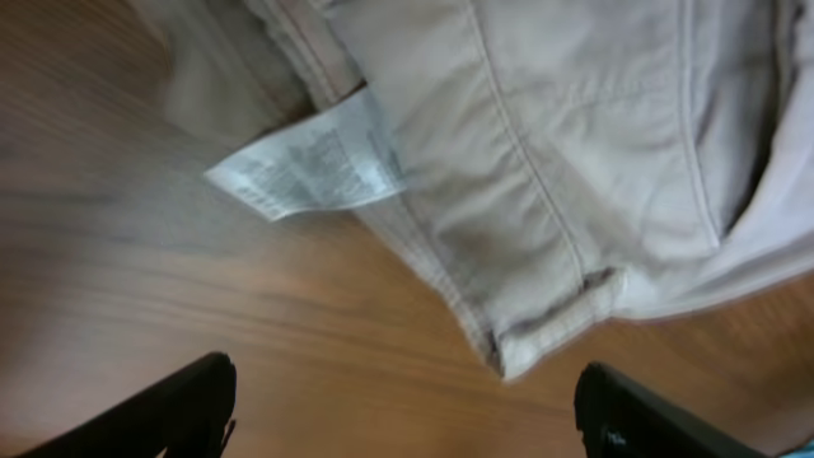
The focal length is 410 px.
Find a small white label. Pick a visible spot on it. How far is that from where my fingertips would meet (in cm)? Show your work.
Where the fingertips would meet: pixel (405, 376), depth ≈ 9.5 cm
Small white label: pixel (321, 166), depth ≈ 16.2 cm
Forward = object depth − fingertip depth = 16.2 − 9.5 = 6.7 cm
Right of the fingertips ≈ -3.4 cm
Down from the fingertips ≈ -5.9 cm
Total distance = √(forward² + right² + down²) = √(6.7² + (-3.4)² + (-5.9)²) = 9.6 cm
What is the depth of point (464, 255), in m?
0.20
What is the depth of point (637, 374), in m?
0.31
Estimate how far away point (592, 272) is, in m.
0.23
